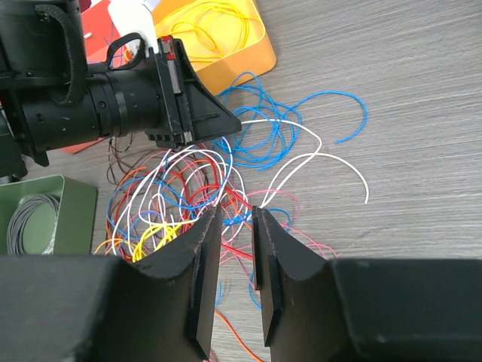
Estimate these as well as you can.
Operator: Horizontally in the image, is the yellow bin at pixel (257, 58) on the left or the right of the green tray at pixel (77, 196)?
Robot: right
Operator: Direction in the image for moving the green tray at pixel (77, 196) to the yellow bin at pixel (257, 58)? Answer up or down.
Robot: up
